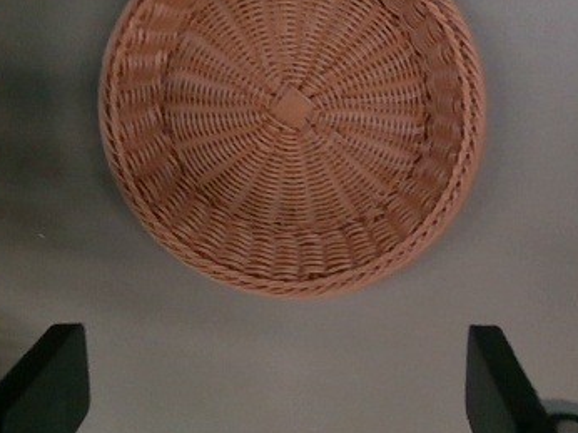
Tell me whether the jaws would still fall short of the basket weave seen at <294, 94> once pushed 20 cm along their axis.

Yes.

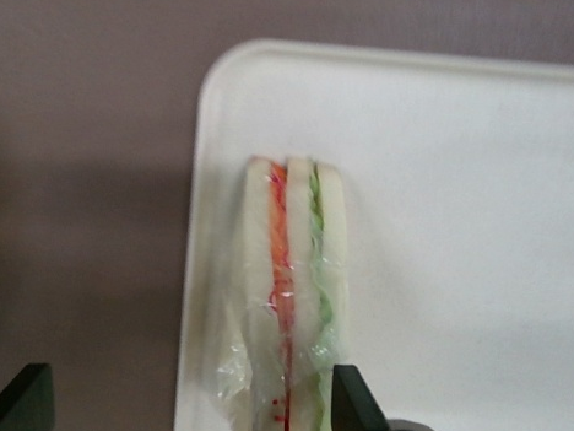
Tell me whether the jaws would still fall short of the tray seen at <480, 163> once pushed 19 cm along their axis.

No.

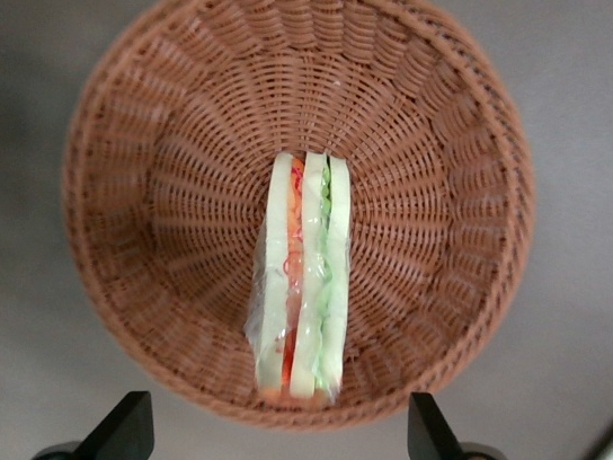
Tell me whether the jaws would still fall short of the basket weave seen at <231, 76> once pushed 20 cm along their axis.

No.

